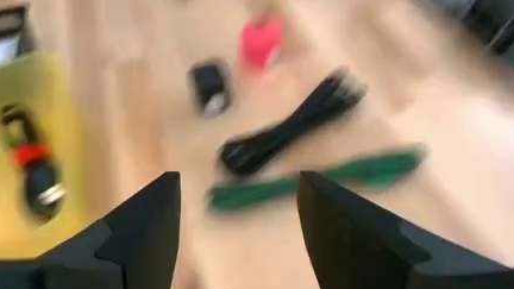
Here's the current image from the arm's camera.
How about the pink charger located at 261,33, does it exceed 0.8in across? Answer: yes
